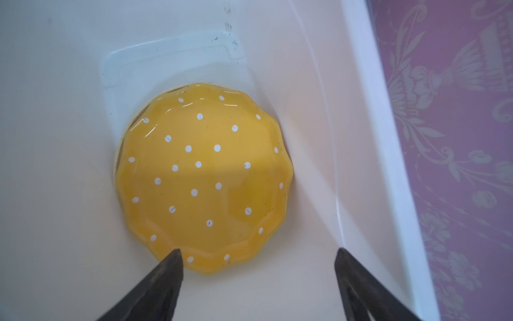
### Does the yellow plate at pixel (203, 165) appear on the right-hand side relative to the gripper? (yes/no)
No

### how far do the fingers have to go forward to get to the yellow plate
Measure in cm. Tell me briefly.
Around 12.1 cm forward.

